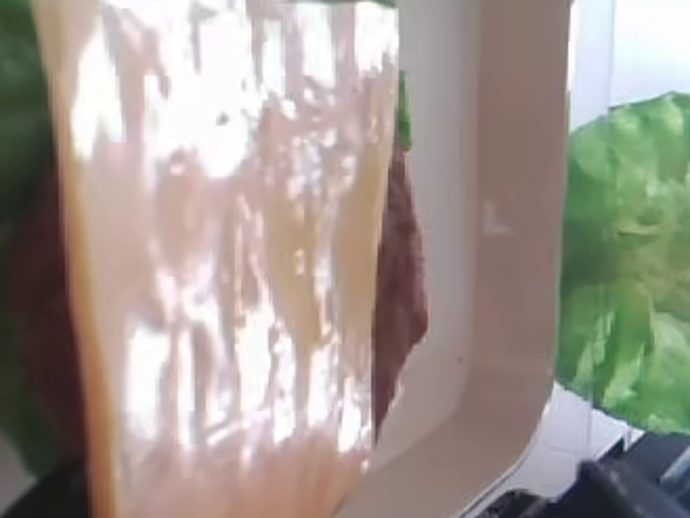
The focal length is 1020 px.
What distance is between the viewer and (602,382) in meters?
0.36

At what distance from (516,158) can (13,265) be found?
188 mm

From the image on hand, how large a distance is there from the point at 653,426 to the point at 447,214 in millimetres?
125

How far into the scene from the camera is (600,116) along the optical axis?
0.33 m

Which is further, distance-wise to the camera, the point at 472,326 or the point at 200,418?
the point at 472,326

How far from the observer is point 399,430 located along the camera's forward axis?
0.947 feet

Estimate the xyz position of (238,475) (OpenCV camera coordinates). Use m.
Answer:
(-0.013, 0.027, 0.126)

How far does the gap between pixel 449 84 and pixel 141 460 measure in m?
0.19

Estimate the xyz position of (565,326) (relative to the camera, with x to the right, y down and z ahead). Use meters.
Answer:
(0.076, 0.023, 0.356)

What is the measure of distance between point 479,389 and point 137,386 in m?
0.22

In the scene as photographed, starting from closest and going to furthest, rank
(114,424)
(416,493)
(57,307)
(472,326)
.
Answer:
(114,424)
(57,307)
(416,493)
(472,326)

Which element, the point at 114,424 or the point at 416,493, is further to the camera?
the point at 416,493

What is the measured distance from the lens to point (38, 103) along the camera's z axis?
5.62 inches

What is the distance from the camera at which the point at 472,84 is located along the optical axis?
0.949 feet

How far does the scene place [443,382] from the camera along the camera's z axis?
0.30 meters

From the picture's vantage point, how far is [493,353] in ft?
1.03

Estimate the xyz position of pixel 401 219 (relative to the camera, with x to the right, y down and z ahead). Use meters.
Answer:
(0.010, -0.007, 0.189)

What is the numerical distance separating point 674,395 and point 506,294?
84mm

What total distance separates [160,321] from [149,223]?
11 millimetres

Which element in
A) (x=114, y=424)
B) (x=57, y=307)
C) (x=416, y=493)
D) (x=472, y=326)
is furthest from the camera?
(x=472, y=326)

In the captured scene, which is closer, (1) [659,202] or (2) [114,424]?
(2) [114,424]

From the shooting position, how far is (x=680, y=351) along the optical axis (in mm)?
344

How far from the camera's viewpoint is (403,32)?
0.26 m
